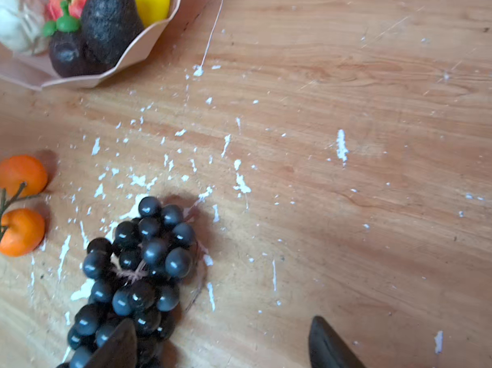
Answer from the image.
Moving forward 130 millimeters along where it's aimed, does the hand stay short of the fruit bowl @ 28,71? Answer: Yes
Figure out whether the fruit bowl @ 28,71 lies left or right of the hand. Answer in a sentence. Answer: Measured against the claw, the fruit bowl @ 28,71 lies left.
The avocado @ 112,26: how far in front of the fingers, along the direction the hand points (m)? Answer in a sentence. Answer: Along the tool axis, the avocado @ 112,26 sits beyond the tool tip by 0.219 meters.
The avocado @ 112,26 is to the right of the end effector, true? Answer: No
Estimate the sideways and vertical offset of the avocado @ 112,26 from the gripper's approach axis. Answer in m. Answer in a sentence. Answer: Aligning the claw with the avocado @ 112,26 in the end effector's frame takes 0.105 meters to the left and 0.093 meters up.
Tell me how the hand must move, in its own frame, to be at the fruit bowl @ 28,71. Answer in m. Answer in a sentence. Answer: The fingertips will meet the fruit bowl @ 28,71 after a gripper-frame move of 0.234 meters to the left, 0.049 meters up and 0.276 meters forward.
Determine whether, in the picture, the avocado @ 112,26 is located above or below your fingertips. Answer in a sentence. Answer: In the picture, the avocado @ 112,26 is above the fingertips.
